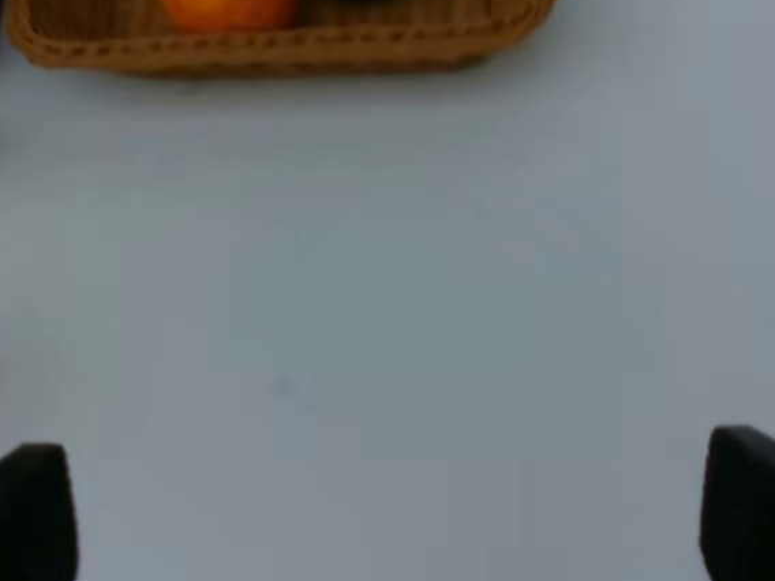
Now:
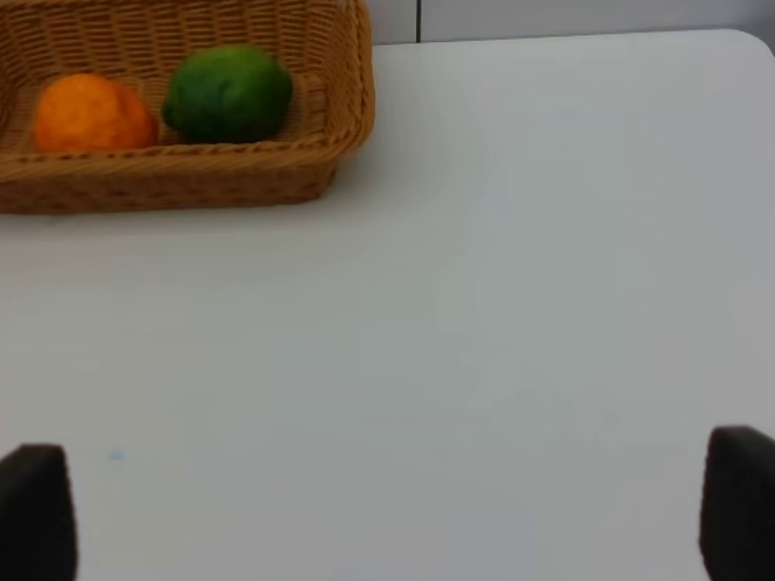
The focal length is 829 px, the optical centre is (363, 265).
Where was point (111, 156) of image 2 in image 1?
[251, 42]
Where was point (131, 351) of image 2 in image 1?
[285, 259]
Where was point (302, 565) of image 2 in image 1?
[469, 511]
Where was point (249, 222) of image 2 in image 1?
[400, 97]
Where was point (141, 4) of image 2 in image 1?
out of view
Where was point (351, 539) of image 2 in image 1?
[517, 488]
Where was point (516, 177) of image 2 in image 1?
[721, 38]
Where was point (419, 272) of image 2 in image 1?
[596, 170]
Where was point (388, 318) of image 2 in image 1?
[558, 231]
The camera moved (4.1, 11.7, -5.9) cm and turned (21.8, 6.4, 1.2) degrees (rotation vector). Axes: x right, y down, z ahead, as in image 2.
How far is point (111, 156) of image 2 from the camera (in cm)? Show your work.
In image 1: (251, 42)
Lens distortion: small
Corrected for the turn = (251, 42) rotated by (-21.8, -6.4, -1.2) degrees = (157, 365)
Disparity in y = 365 - 156 = 209 px
Pixels from centre = 365 - 265 = 100 px
Depth = (focal length * move down - pixels from centre * move ahead) / disparity = (829 * 11.7 - 100 * (-5.9)) / 209 = (9699.3 - (-590)) / 209 = 10289.3 / 209 = 49.2 cm
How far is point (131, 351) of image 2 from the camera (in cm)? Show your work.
In image 1: (285, 259)
Lens distortion: small
Corrected for the turn = (285, 259) rotated by (-21.8, -6.4, -1.2) degrees = (183, 596)
Disparity in y = 596 - 351 = 245 px
Pixels from centre = 596 - 265 = 331 px
Depth = (focal length * move down - pixels from centre * move ahead) / disparity = (829 * 11.7 - 331 * (-5.9)) / 245 = (9699.3 - (-1952.9)) / 245 = 11652.2 / 245 = 47.6 cm
